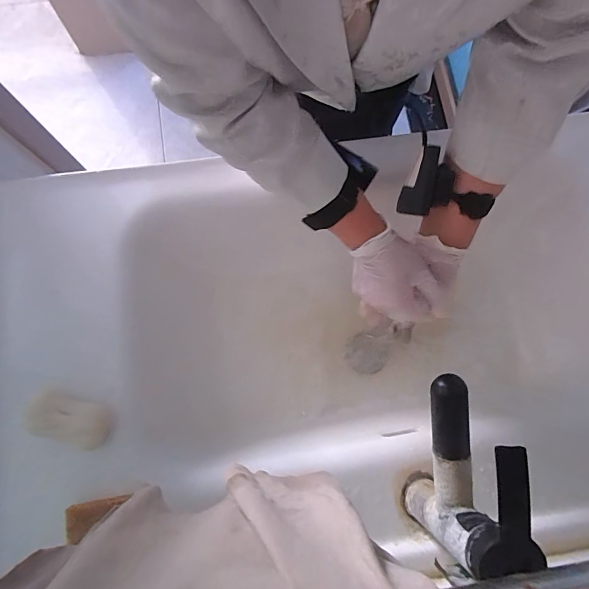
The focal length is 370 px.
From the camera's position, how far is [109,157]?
4.345 ft

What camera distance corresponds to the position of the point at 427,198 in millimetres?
375

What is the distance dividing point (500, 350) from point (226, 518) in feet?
1.454

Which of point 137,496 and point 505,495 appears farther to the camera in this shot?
point 137,496

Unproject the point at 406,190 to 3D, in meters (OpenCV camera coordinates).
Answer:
(0.118, -0.110, 0.387)

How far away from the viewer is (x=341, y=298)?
576 mm

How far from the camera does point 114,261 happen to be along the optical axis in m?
0.464

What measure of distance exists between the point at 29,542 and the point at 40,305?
246 mm

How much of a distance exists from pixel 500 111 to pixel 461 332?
1.046ft

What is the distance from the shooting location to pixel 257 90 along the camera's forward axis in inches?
12.12

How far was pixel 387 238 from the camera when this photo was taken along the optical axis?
0.400 metres

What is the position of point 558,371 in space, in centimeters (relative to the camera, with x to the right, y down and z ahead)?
(35.1, 10.2, 48.7)

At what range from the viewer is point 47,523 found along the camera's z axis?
0.377 m

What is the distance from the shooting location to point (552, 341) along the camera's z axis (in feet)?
1.637

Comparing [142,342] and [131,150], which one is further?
[131,150]

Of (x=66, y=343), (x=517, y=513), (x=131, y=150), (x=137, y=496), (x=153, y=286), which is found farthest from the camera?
(x=131, y=150)

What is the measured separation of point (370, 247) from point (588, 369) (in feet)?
1.110

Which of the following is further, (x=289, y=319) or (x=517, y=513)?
(x=289, y=319)

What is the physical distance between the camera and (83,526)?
358 mm

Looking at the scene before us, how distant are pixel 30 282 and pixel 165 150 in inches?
42.58

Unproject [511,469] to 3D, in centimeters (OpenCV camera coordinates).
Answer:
(14.5, 11.6, 24.4)

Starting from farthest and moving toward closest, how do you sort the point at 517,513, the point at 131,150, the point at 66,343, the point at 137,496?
the point at 131,150, the point at 66,343, the point at 137,496, the point at 517,513

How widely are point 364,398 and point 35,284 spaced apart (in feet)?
1.502
